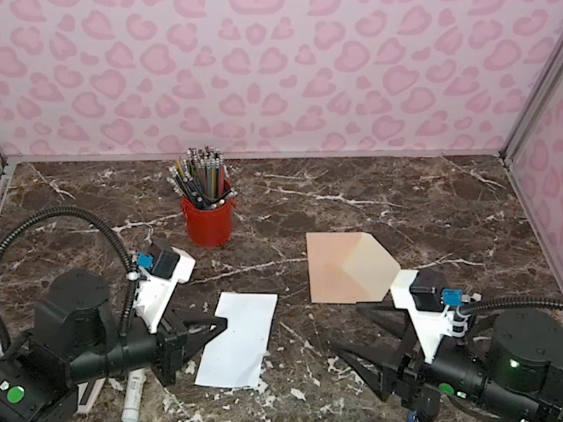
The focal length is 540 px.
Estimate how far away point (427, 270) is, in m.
1.04
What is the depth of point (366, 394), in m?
0.89
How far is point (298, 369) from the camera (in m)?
0.91
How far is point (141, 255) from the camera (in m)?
0.57
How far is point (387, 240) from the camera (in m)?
1.08
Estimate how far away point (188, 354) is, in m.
0.62
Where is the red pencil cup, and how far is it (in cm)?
(207, 232), 107.9 cm
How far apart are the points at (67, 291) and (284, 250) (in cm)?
61.2
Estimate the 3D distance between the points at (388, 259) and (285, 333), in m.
0.26
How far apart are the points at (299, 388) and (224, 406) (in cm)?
12.8
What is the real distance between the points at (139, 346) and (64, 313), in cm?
16.2
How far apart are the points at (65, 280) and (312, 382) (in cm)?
52.5
